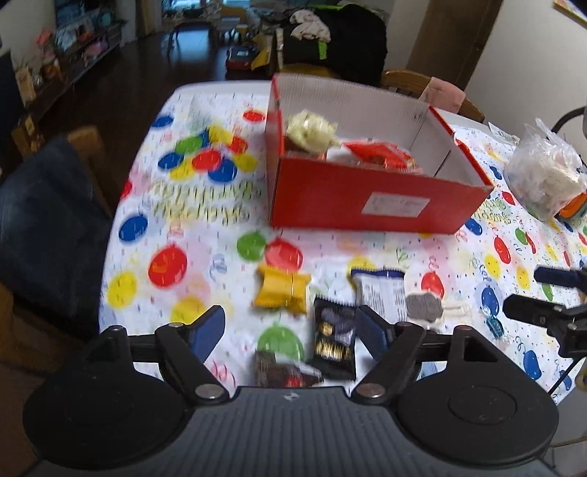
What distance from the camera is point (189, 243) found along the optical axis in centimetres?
29.4

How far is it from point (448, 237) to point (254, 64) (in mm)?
2007

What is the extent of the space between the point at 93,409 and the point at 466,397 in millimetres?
90

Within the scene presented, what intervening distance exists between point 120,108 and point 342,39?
1769 millimetres

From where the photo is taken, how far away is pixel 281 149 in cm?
23.9

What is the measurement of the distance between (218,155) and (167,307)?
236mm

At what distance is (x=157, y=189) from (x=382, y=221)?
29.4 cm

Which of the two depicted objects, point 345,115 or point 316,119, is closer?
point 316,119

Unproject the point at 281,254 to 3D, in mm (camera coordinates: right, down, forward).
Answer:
(-10, 11, 304)

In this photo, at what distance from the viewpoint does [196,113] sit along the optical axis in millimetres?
433

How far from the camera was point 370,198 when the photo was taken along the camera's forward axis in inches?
11.13

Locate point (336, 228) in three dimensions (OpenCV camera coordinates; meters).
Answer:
(0.056, -0.019, 0.331)

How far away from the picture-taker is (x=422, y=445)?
40 mm

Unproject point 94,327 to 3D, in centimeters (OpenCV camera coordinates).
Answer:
(-36.6, 15.5, 40.0)

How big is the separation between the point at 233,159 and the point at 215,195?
7.5 centimetres

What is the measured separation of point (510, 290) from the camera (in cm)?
32.6

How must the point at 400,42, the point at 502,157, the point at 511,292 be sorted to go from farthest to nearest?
the point at 400,42 > the point at 502,157 > the point at 511,292

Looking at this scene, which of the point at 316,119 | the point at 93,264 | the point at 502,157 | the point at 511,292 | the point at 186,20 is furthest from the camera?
the point at 186,20

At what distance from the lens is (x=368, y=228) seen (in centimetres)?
33.4

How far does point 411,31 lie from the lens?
156.9cm

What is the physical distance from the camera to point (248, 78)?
6.950ft

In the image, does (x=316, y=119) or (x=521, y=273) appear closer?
(x=316, y=119)

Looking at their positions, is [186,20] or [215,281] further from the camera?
[186,20]
